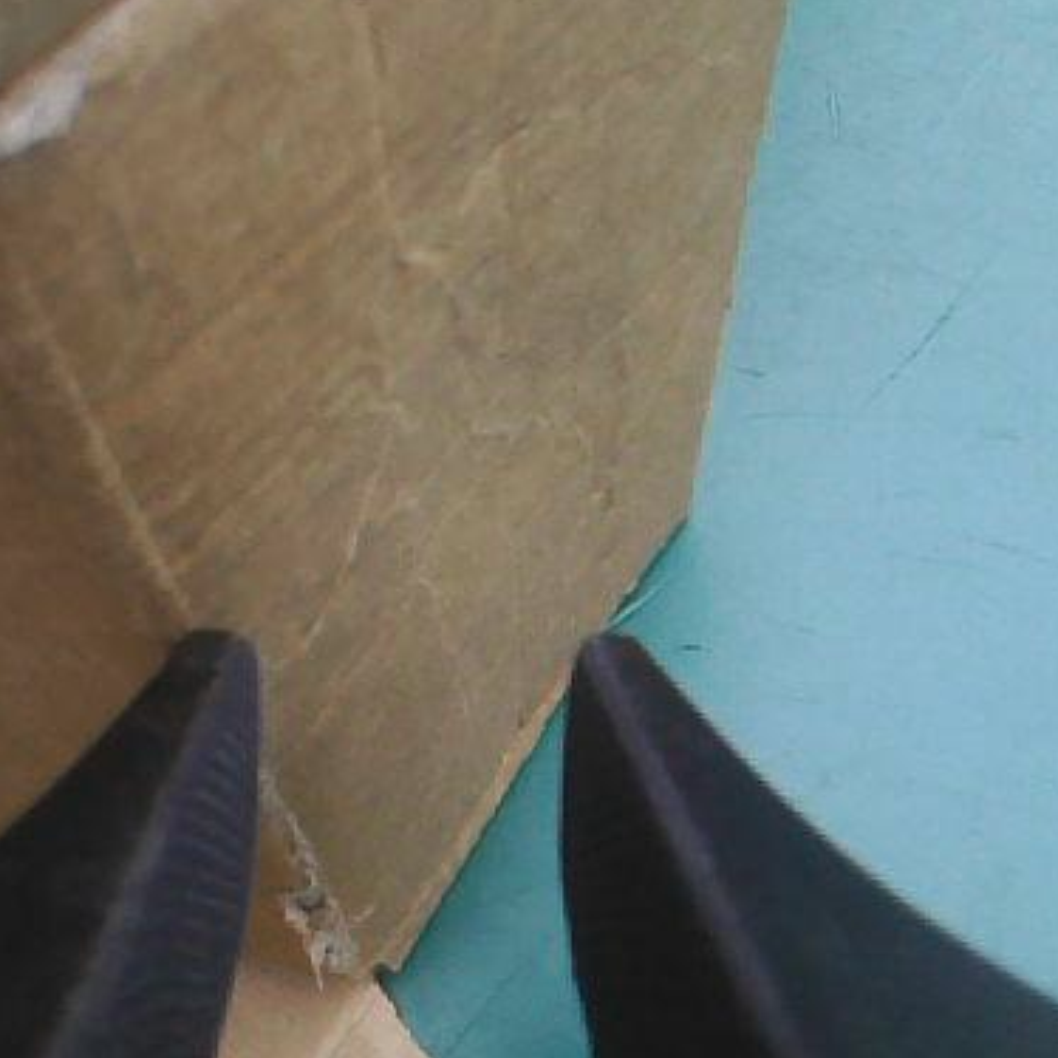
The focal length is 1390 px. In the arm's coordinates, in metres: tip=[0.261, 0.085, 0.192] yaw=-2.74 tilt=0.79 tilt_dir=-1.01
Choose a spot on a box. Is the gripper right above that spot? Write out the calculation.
Box: pixel (292, 318)
Going straight down, the gripper lands at: (502, 853)
Error right in the picture: about -0.007 m
Error up in the picture: about 0.028 m
Picture right, in the arm's axes = (cos(yaw), sin(yaw)) = (cos(-2.74), sin(-2.74)) = (-0.920, -0.391)
Picture up, in the arm's axes = (-sin(yaw), cos(yaw)) = (0.391, -0.920)
Move = error right * picture right + error up * picture up = -0.007 * (-0.920, -0.391) + 0.028 * (0.391, -0.920) = (0.017, -0.023) m
New position = tip + move = (0.261, 0.085) + (0.017, -0.023) = (0.278, 0.062) m
Distance to move = sqrt(0.017^2 + (-0.023)^2) = 0.029 m
Lined up (within 0.02 m)? 0.029 >= 0.02, so no
